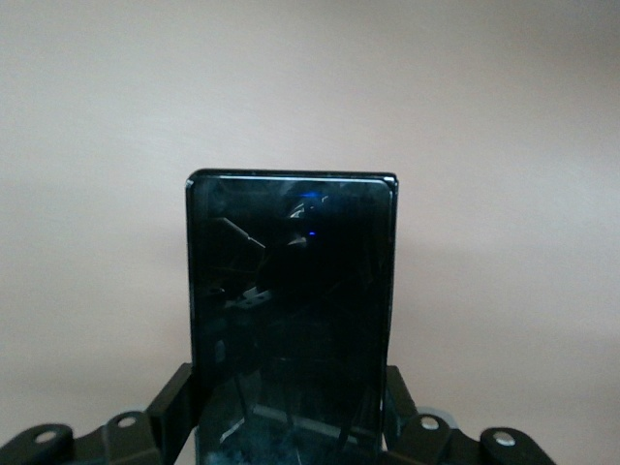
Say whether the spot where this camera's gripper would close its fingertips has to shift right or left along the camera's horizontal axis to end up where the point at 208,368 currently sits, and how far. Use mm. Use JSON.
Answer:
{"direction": "left", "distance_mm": 26}

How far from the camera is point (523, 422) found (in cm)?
35.7

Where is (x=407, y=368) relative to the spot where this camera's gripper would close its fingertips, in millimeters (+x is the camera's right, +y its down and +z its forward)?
(95, 56, 172)

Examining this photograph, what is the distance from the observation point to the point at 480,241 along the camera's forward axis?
330 millimetres

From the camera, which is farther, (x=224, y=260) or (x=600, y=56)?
(x=600, y=56)

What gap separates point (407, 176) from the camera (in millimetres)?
316

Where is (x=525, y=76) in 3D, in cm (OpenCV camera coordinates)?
(18.1, -13.7, 31.6)

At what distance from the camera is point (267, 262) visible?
124 millimetres

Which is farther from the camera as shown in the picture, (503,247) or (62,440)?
(503,247)

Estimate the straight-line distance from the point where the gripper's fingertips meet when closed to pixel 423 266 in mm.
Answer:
198

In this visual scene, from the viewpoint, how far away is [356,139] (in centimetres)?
30.8

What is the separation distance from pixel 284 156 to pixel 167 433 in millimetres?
224

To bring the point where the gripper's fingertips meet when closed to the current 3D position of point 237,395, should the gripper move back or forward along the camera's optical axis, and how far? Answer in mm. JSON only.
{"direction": "back", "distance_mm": 33}

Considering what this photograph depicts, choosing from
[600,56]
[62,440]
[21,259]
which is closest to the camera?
[62,440]

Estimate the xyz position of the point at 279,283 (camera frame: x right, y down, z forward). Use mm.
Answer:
(-11, 15, 125)

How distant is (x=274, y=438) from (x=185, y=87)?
0.847 ft

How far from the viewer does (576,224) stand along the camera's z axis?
1.109 ft

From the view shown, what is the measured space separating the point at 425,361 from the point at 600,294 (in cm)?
17.8

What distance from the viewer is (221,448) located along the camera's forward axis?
0.13 metres

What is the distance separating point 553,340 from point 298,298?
1.088 feet

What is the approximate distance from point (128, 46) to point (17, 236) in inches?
6.64

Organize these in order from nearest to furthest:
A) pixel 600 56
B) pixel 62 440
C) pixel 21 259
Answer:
pixel 62 440 < pixel 21 259 < pixel 600 56

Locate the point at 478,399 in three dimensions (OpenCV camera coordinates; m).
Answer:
(0.154, 0.152, 0.348)

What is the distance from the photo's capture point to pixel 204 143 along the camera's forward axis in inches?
11.63

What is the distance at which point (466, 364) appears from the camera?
1.125 feet

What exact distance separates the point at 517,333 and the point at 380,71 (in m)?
0.27
